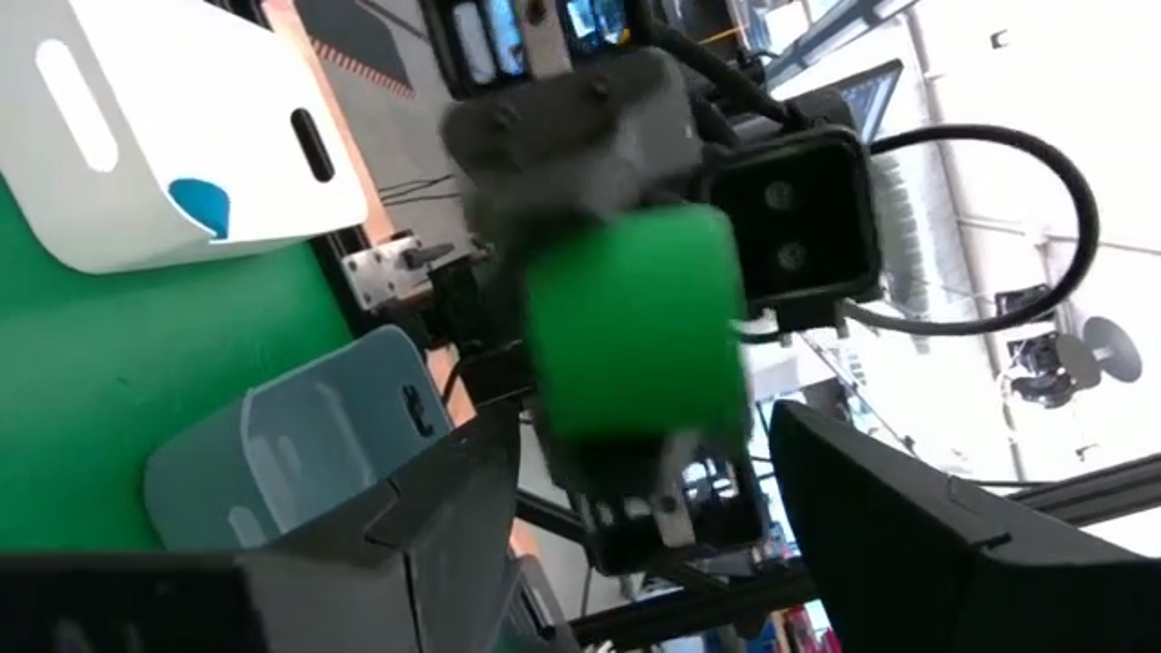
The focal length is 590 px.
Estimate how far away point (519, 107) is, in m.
0.14
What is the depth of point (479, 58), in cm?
15.6
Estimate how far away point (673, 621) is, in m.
0.57
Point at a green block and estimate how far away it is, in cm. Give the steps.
Pixel: (635, 287)
Edges: (631, 215), (639, 436)
Apparent span = √((639 − 631)² + (436 − 215)²) = 221 px
Physical span ≈ 3.5 cm
Distance from the camera = focal length × physical span / apparent span = 590 × 3.5 / 221 = 9.3 cm
